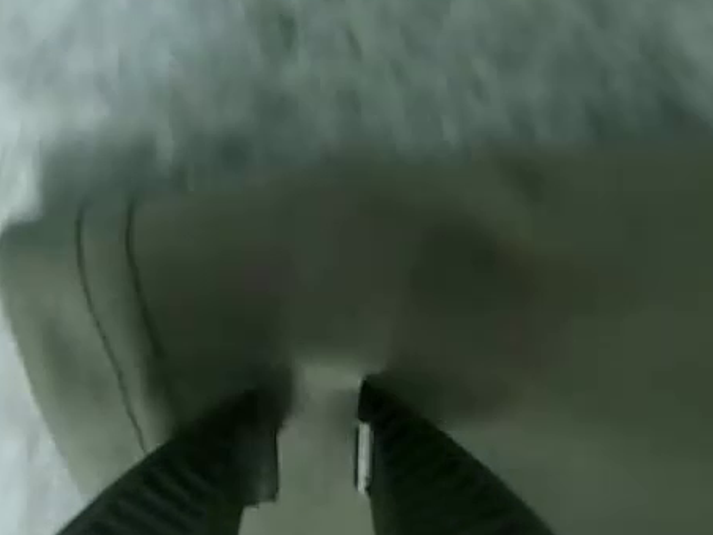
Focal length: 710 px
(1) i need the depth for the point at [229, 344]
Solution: Somewhere near 4.6 inches.
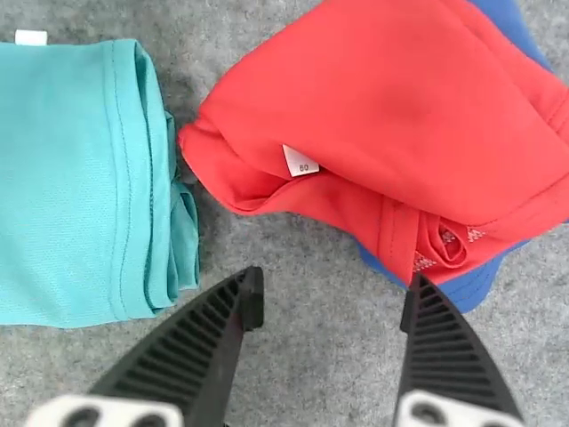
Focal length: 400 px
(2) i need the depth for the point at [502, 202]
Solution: Somewhere near 6.7 inches.
